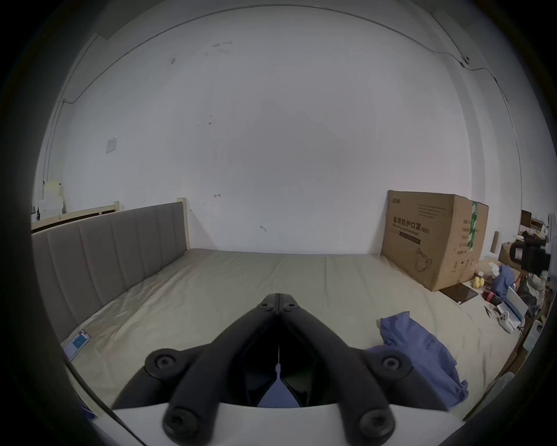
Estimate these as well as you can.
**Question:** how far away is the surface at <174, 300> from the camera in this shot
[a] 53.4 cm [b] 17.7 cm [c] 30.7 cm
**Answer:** a

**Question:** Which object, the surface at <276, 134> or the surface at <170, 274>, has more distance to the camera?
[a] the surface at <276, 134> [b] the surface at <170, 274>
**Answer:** a

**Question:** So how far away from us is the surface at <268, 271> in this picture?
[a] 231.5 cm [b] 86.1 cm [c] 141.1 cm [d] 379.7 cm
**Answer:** b

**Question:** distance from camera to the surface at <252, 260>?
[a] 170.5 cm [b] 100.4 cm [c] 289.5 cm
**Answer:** b

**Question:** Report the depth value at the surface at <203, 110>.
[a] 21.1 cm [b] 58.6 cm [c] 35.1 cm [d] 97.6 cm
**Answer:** d

